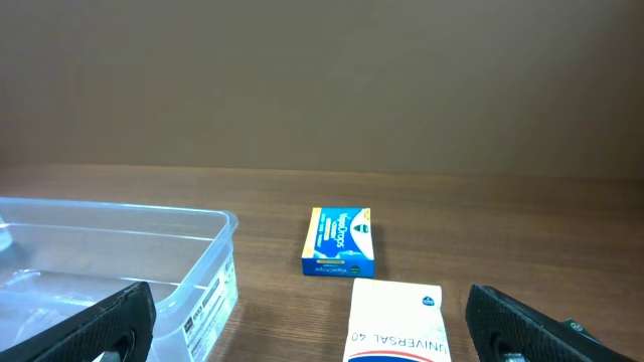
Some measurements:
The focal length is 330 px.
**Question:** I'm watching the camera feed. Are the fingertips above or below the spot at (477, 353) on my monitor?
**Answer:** above

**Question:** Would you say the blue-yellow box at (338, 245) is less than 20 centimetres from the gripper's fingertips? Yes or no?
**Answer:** no

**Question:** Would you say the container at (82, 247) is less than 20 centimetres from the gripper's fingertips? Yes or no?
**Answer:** no

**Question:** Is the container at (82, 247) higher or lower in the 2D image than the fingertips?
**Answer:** higher

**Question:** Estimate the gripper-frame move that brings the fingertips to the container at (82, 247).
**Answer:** 27.9 centimetres left; 15.9 centimetres down; 23.8 centimetres forward

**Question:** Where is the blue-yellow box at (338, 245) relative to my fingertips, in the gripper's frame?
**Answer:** 2.2 centimetres right; 16.2 centimetres down; 25.1 centimetres forward

